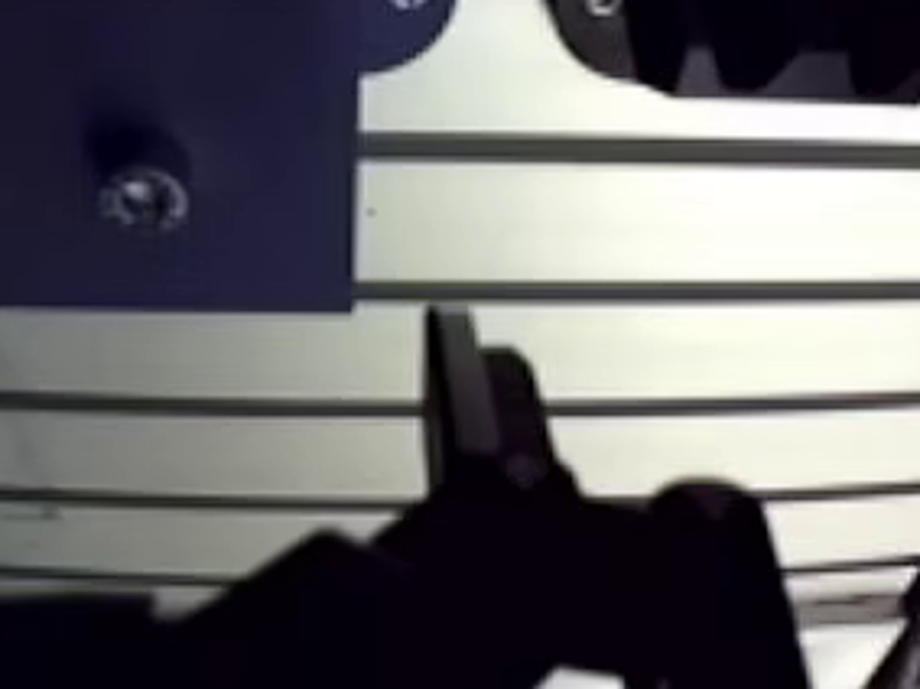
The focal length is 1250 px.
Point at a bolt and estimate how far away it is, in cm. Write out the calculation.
Pixel: (141, 196)
Endpoints: (99, 199), (190, 199)
Size in pixels = 190 − 99 = 91 px
Real size ≈ 1.6 cm
Distance from the camera = focal length × real size / size in pixels = 1250 × 1.6 / 91 = 22.0 cm
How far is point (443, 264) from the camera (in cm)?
33.2
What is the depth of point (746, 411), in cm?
37.6
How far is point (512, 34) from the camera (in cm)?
28.5
